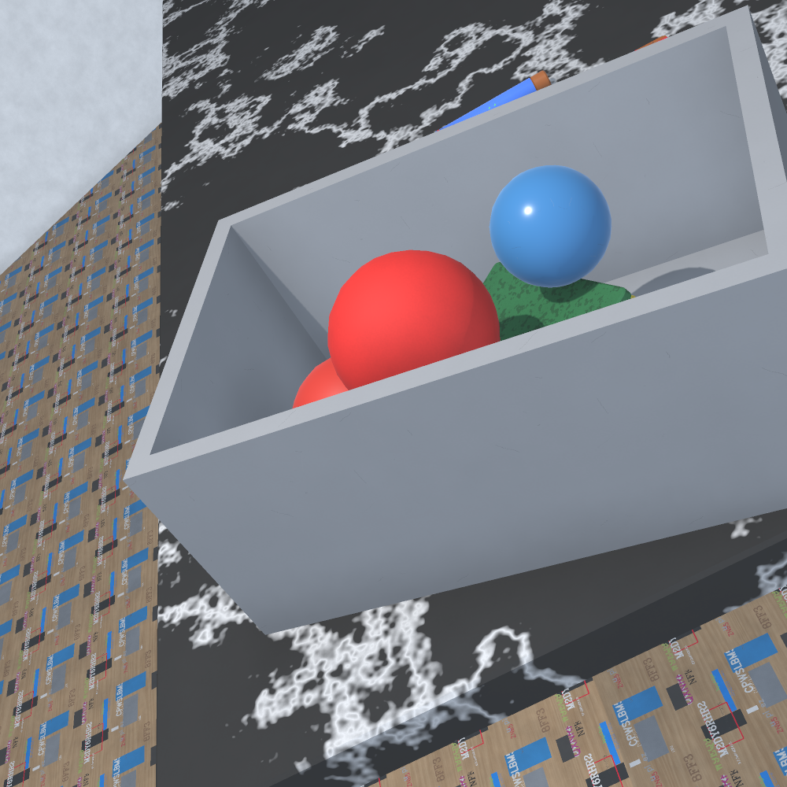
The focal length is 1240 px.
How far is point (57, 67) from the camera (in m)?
3.821
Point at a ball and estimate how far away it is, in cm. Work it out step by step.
Position in the image: (550, 226)
Endpoints: (489, 226), (611, 226)
Apparent size = 611 - 489 = 122 px
Physical size: about 5.5 cm
Distance from the camera = focal length * physical size / apparent size = 1240 * 5.5 / 122 = 55.9 cm
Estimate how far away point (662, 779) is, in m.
1.520
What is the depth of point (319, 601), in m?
0.593
